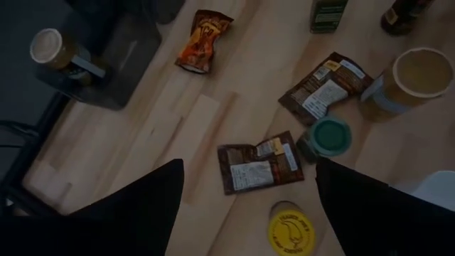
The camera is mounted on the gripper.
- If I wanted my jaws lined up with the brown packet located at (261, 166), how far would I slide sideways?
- right by 1.5 inches
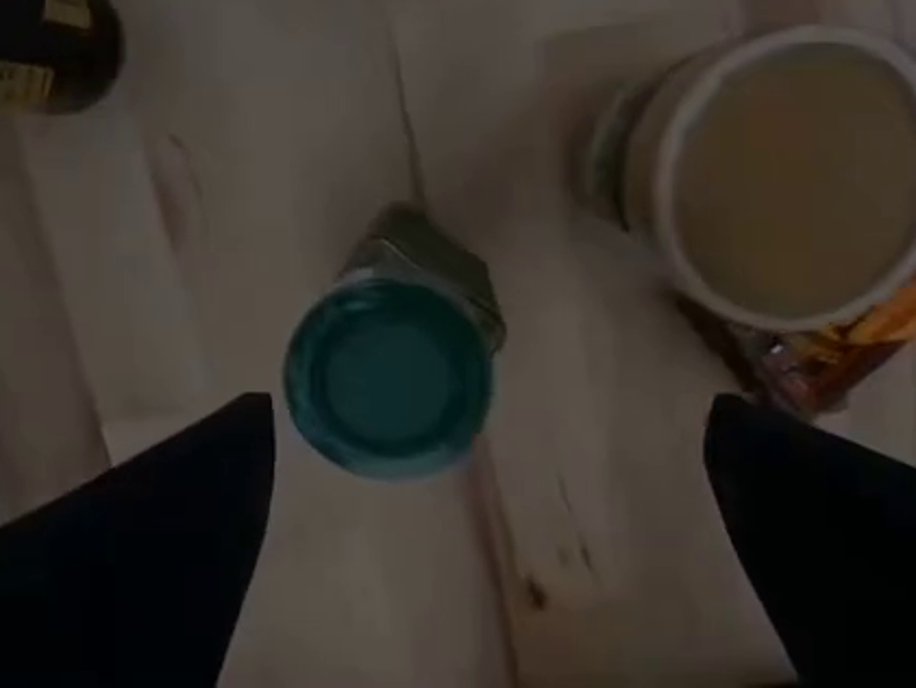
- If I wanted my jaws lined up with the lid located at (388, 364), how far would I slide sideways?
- left by 0.7 inches
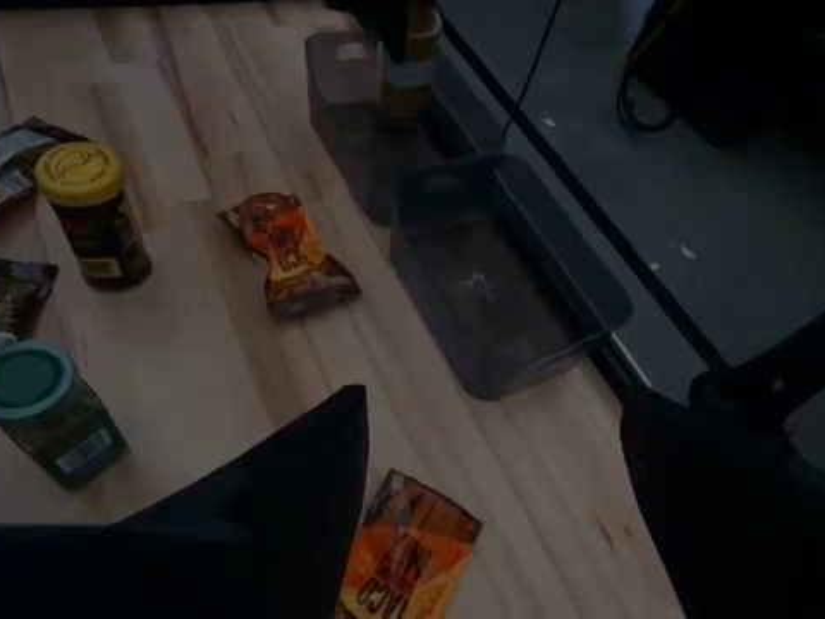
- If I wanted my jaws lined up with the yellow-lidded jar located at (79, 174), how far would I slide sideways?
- left by 9.7 inches
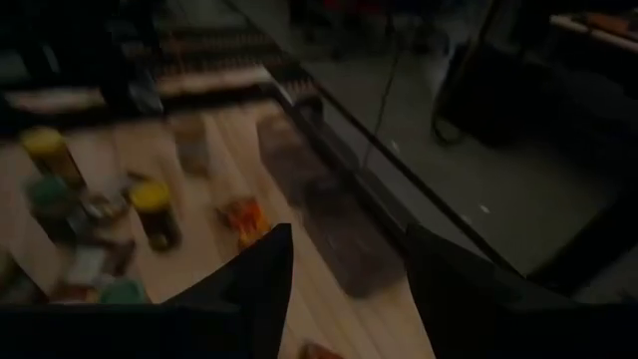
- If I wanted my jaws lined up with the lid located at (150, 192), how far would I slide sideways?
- left by 9.5 inches
